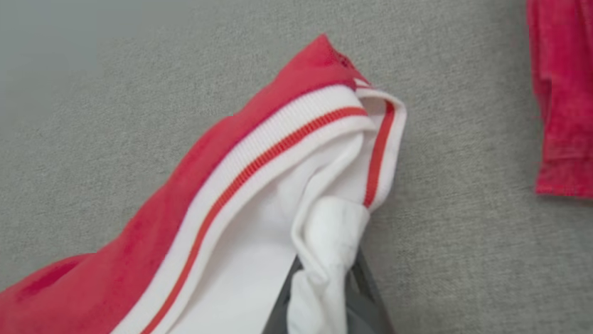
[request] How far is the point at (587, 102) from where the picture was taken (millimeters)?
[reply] 93 mm.
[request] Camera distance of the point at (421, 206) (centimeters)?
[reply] 12.7 cm.
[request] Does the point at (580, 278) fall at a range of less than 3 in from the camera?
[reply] Nope.
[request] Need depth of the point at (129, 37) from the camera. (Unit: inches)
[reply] 12.6 in.
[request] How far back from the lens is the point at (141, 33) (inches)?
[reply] 12.4 in.
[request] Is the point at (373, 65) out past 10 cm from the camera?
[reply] Yep.
